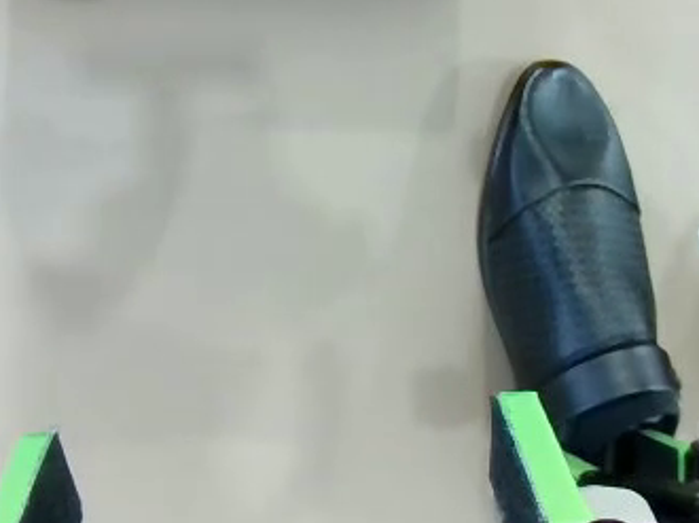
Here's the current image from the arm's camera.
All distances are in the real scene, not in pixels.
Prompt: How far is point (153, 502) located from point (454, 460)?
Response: From point (153, 502) to point (454, 460) it is 16.4 centimetres.

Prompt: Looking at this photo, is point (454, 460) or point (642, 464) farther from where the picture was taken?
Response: Measured from the camera, the farther of point (454, 460) and point (642, 464) is point (454, 460).

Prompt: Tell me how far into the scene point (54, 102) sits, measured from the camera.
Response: From the lens, point (54, 102) is about 33.8 centimetres away.

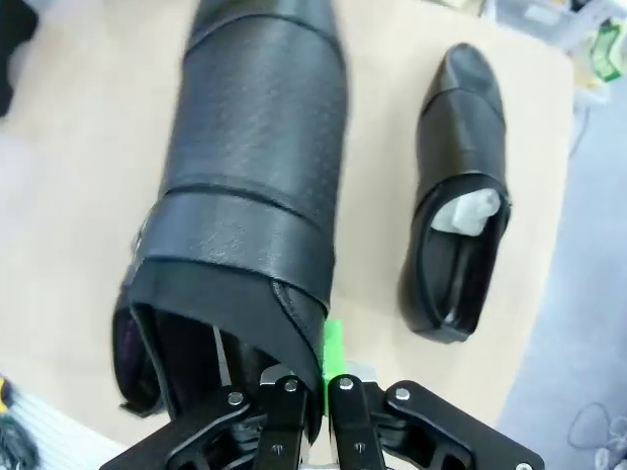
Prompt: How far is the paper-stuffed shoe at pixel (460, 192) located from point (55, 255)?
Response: From the paper-stuffed shoe at pixel (460, 192) to point (55, 255) it is 44.3 centimetres.

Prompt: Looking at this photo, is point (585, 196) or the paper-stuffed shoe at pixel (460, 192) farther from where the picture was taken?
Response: Measured from the camera, the farther of point (585, 196) and the paper-stuffed shoe at pixel (460, 192) is point (585, 196).

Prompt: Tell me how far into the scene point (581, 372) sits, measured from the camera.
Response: From the lens, point (581, 372) is about 115.4 centimetres away.

